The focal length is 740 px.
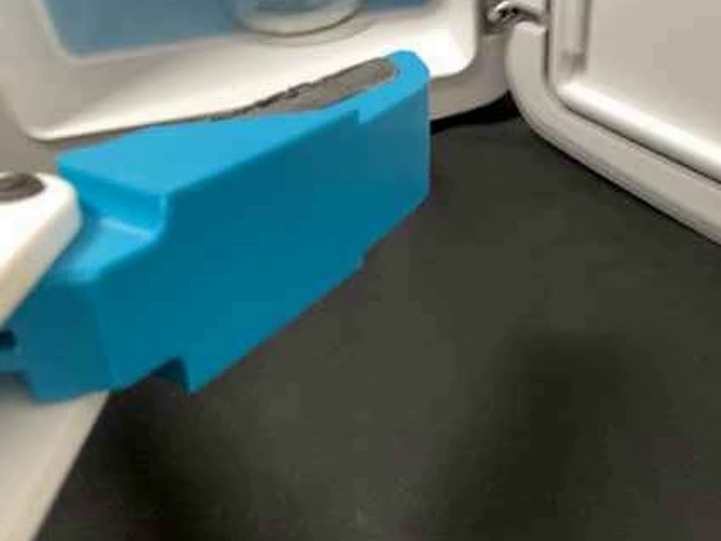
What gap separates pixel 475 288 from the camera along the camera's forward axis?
277mm

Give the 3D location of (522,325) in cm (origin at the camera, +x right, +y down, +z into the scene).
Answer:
(5.7, 2.0, 25.9)

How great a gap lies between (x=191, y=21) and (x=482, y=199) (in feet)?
0.643

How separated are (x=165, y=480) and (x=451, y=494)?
0.287 feet

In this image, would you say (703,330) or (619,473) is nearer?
(619,473)

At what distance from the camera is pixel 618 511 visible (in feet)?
0.671

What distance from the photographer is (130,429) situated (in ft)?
0.835

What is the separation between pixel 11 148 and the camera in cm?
34.1

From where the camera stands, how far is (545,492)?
212mm

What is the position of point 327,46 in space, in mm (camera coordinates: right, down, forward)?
(-17, -117, 383)

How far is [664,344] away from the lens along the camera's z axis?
0.244 meters

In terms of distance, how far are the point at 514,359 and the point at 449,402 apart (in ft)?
0.090

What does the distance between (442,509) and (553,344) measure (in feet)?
0.231

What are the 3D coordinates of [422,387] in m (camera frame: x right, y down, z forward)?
(0.021, 0.038, 0.247)

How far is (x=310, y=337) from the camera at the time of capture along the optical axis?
271 millimetres

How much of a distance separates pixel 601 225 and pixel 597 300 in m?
0.043

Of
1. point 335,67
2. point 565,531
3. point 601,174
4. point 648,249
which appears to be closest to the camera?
point 565,531

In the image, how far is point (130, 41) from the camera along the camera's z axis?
401 millimetres

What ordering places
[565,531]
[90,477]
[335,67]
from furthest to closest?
[335,67]
[90,477]
[565,531]

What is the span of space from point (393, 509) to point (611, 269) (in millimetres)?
122

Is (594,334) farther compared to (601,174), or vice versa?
(601,174)

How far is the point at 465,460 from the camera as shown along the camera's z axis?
22.4 centimetres
